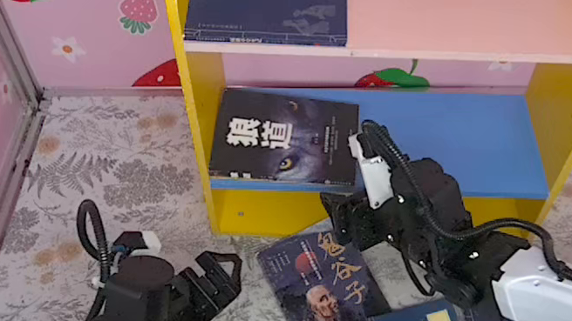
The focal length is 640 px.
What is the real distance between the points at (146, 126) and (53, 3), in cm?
26.9
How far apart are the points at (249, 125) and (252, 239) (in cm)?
19.6
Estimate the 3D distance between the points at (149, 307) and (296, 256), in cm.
38.2
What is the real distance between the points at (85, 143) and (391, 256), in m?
0.59
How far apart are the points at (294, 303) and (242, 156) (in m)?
0.23
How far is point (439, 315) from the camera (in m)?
0.92
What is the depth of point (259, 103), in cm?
97.9
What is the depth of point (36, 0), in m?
1.12
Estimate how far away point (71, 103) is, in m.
1.23
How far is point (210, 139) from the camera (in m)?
0.94
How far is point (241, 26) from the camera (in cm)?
72.6
